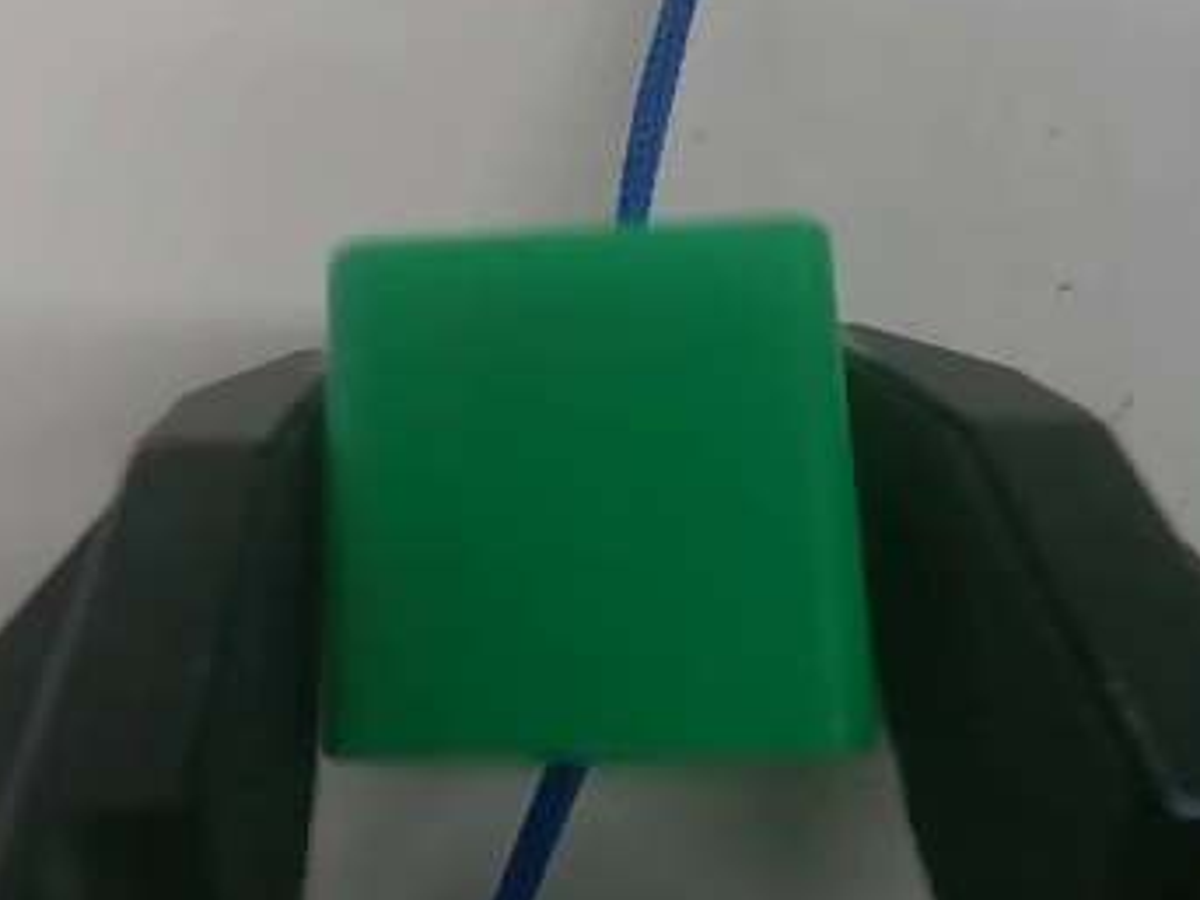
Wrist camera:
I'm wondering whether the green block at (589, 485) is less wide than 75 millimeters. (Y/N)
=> Y.
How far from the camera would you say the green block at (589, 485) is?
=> Looks like 7.7 centimeters.
